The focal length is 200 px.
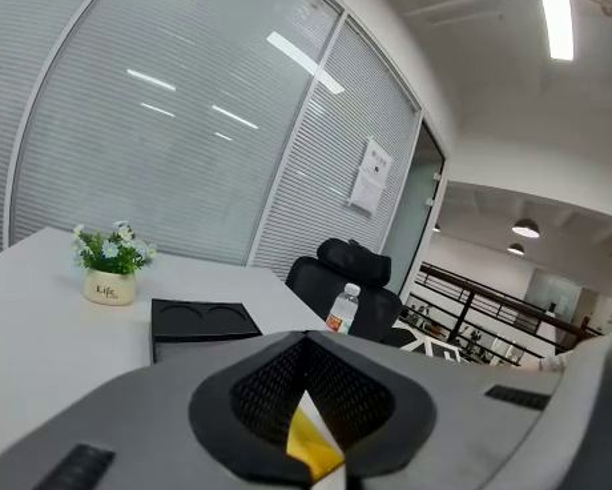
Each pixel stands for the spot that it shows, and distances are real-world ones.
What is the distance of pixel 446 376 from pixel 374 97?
62.91 inches

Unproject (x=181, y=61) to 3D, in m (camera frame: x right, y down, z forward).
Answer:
(-0.500, -0.721, 0.537)

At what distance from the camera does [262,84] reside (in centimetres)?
75.2

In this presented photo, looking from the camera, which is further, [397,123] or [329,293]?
[397,123]

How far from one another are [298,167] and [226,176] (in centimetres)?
38.0

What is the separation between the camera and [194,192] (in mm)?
761

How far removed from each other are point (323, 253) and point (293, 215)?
0.920ft

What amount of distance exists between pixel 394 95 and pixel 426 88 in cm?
61.8

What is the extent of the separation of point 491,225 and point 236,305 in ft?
18.01

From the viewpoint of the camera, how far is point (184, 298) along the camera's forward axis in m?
0.51

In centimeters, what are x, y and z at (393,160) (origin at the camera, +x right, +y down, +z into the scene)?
(69.3, -66.2, 143.3)

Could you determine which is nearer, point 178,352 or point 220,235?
point 178,352

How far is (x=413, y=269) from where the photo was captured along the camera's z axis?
230.5cm

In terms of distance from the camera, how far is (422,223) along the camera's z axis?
2.26 metres

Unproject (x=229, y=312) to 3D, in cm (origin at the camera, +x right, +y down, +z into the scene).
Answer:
(-16.7, 14.9, 41.8)

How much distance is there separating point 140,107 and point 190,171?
0.33 meters

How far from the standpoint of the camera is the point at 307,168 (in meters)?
1.04

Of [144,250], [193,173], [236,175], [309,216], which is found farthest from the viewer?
[309,216]

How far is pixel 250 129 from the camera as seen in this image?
31.57 inches

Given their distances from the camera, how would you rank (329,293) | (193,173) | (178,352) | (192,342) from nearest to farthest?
(178,352), (192,342), (193,173), (329,293)

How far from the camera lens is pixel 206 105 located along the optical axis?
0.66 meters

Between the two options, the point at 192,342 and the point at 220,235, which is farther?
the point at 220,235

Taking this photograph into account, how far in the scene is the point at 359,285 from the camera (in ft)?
2.89
